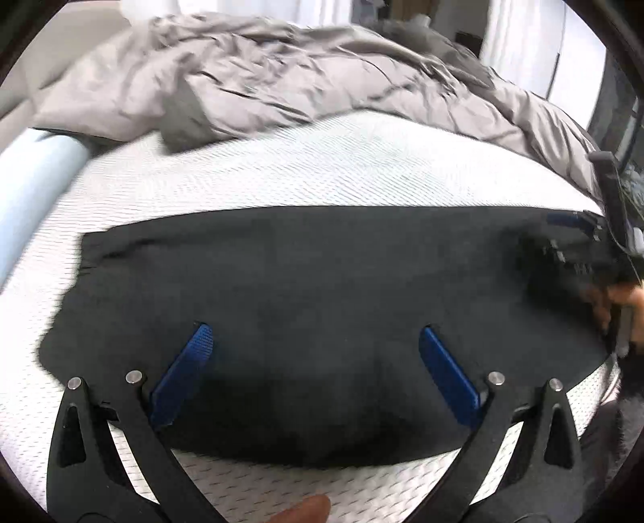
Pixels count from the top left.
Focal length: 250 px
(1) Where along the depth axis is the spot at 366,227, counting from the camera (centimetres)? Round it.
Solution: 24
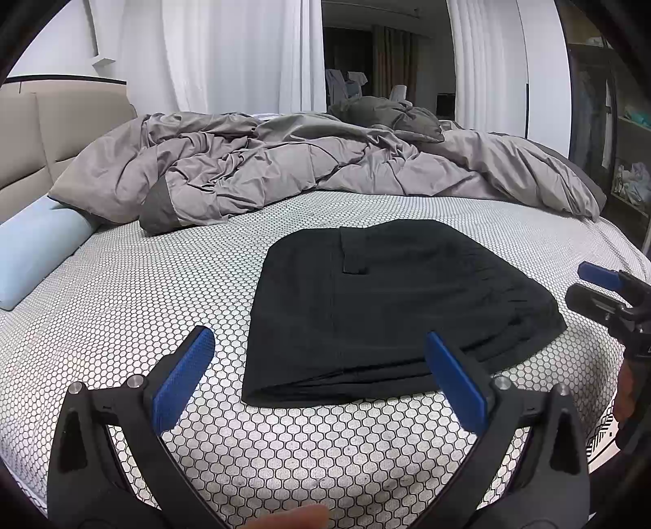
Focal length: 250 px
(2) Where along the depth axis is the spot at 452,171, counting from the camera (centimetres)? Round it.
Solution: 69
